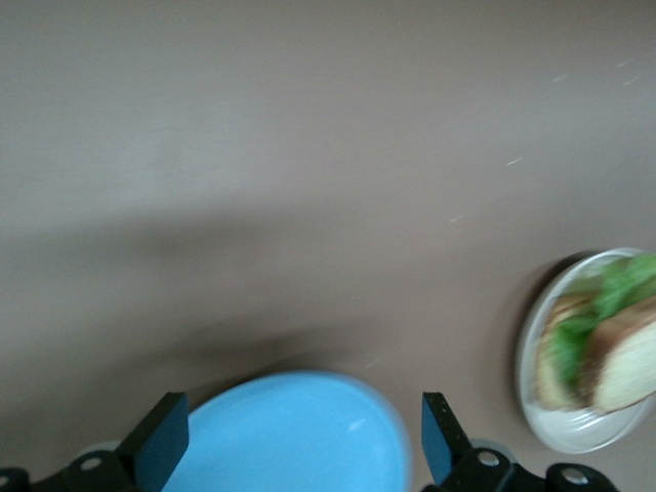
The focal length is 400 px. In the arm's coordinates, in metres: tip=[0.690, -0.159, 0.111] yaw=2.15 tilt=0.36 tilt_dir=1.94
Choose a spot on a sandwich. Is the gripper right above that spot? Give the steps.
Sandwich: at (625, 359)
Going straight down, the gripper lands at: (255, 313)
Gap right in the image ≈ 0.294 m
Gap up in the image ≈ -0.062 m
Image right, in the arm's axes = (cos(yaw), sin(yaw)) = (cos(2.15), sin(2.15)) = (-0.547, 0.837)
Image up, in the arm's axes = (-sin(yaw), cos(yaw)) = (-0.837, -0.547)
Move = gap right * image right + gap up * image up = 0.294 * (-0.547, 0.837) + (-0.062) * (-0.837, -0.547) = (-0.109, 0.280) m
New position = tip + move = (0.690, -0.159) + (-0.109, 0.280) = (0.581, 0.121) m
Distance to move = sqrt((-0.109)^2 + 0.280^2) = 0.300 m
Lined up (within 0.02 m)? 0.300 >= 0.02, so no
